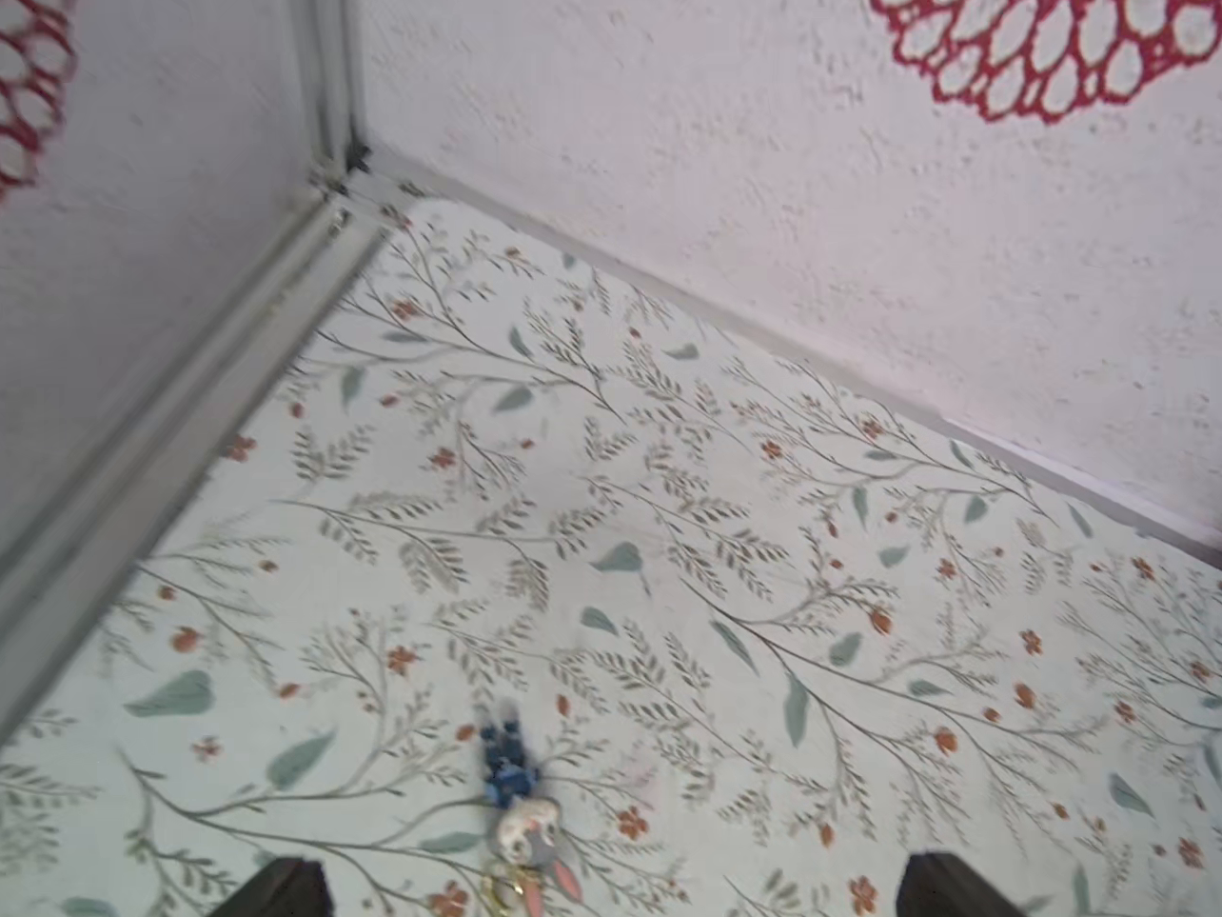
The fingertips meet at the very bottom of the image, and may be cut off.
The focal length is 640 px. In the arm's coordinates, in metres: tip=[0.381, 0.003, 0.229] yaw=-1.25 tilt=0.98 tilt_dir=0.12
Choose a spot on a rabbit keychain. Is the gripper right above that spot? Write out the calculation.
Rabbit keychain: pixel (526, 835)
Going straight down, the gripper lands at: (493, 888)
Offset right in the picture: about 0.011 m
Offset up in the picture: about 0.020 m
Picture right, in the arm's axes = (cos(yaw), sin(yaw)) = (cos(-1.25), sin(-1.25)) = (0.315, -0.949)
Picture up, in the arm's axes = (-sin(yaw), cos(yaw)) = (0.949, 0.315)
Move = offset right * picture right + offset up * picture up = 0.011 * (0.315, -0.949) + 0.020 * (0.949, 0.315) = (0.022, -0.004) m
New position = tip + move = (0.381, 0.003) + (0.022, -0.004) = (0.403, -0.001) m
Length of the move = sqrt(0.022^2 + (-0.004)^2) = 0.022 m
Lined up (within 0.02 m)? 0.022 >= 0.02, so no
